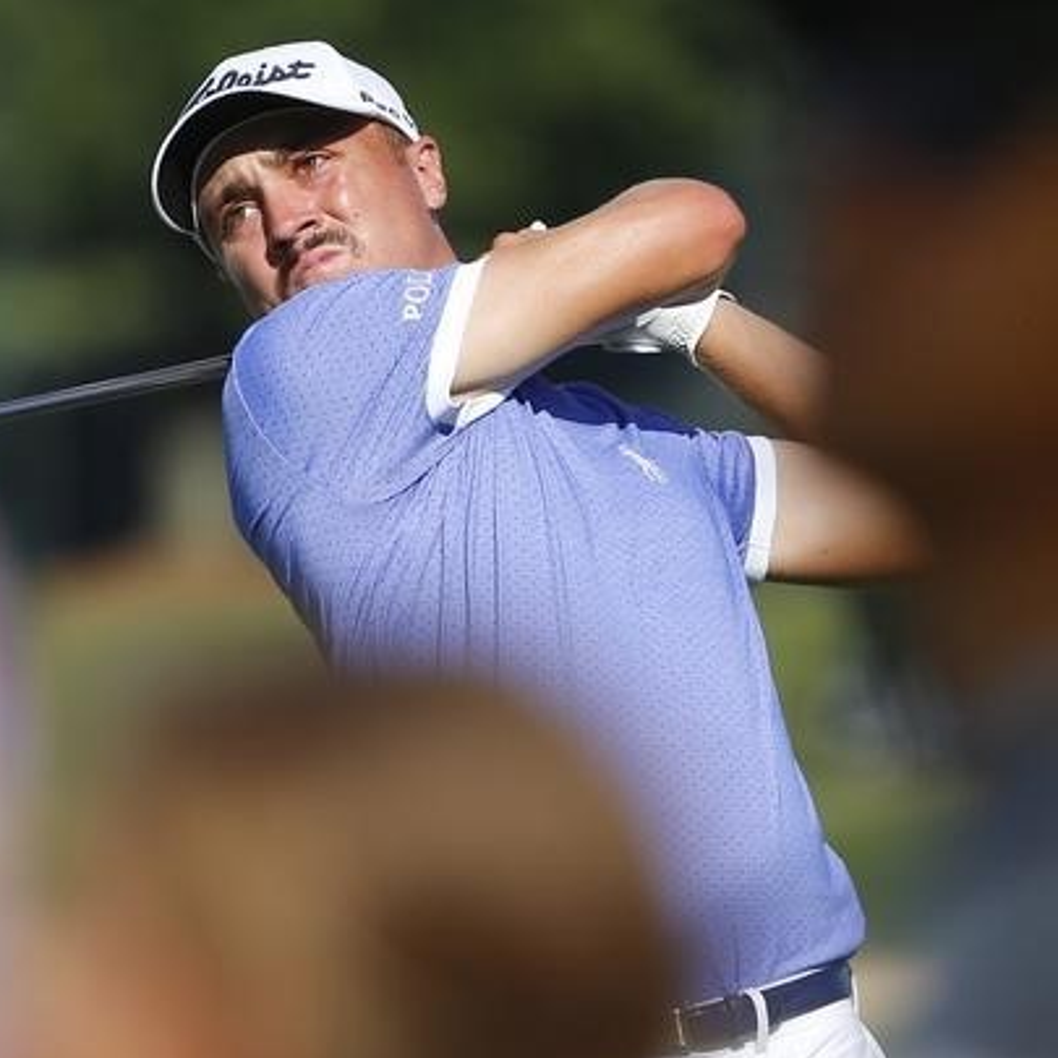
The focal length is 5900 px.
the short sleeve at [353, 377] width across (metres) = 0.16
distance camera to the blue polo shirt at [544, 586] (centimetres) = 471
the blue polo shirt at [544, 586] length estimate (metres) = 0.69
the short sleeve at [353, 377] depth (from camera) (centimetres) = 477
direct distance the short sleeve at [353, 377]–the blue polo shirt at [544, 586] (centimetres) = 23
